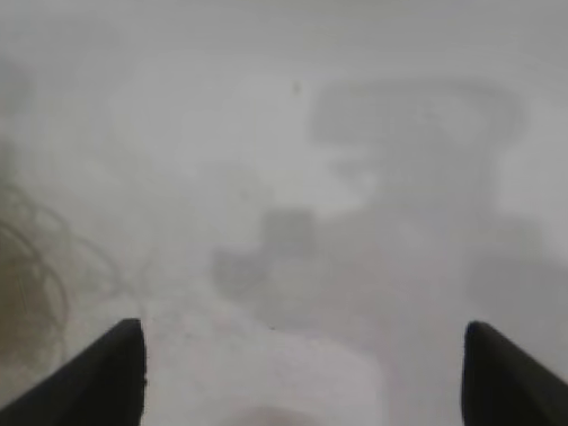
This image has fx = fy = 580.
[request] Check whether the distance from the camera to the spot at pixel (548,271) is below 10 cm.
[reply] No
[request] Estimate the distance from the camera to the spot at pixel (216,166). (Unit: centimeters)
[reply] 27.7 cm
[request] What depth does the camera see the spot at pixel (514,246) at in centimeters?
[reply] 24.7 cm
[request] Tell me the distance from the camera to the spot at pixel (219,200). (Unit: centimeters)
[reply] 27.7 cm
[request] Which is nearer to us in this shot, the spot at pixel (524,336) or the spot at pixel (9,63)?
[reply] The spot at pixel (524,336)
